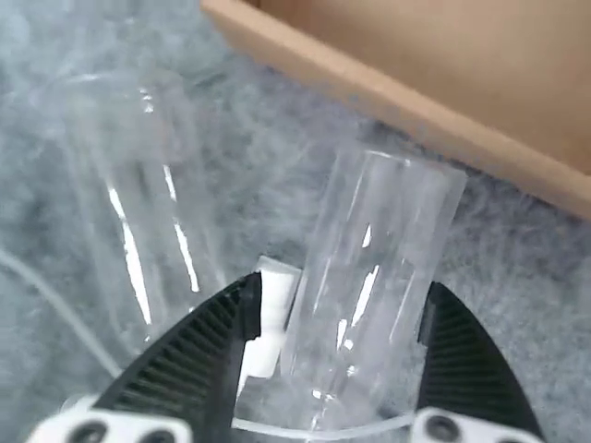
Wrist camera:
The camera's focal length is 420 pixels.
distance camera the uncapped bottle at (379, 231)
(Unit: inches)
~6.5in
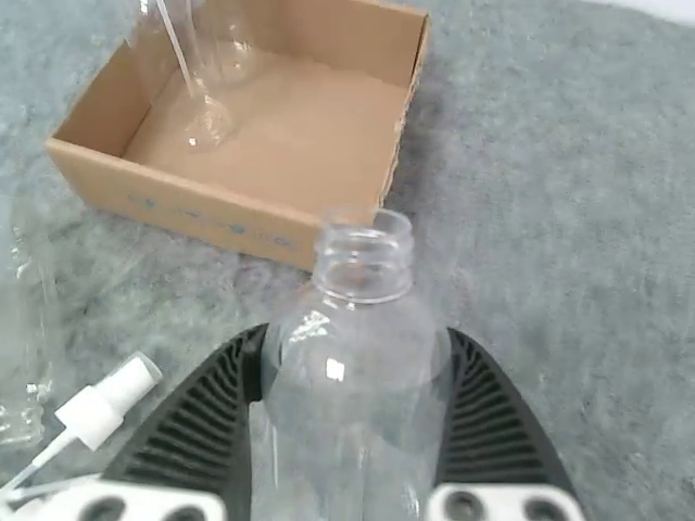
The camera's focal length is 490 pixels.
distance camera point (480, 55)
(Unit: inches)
~14.3in
